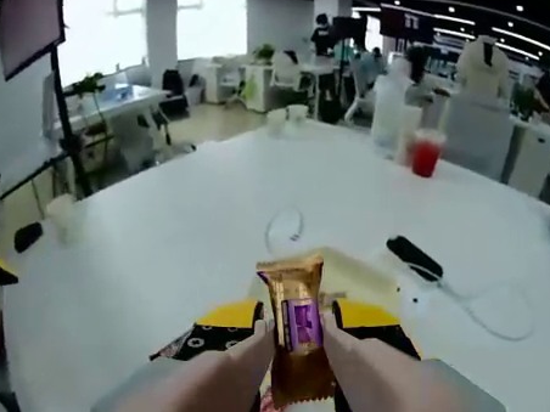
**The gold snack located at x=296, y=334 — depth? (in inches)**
4.2 inches.

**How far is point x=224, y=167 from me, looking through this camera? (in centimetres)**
69.4 centimetres.

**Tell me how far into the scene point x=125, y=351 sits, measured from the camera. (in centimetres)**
26.8 centimetres.

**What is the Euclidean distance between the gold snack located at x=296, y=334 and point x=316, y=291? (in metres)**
0.025 metres.

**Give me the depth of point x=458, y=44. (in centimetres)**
423.2 centimetres.

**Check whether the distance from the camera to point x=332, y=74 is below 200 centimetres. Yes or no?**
No.

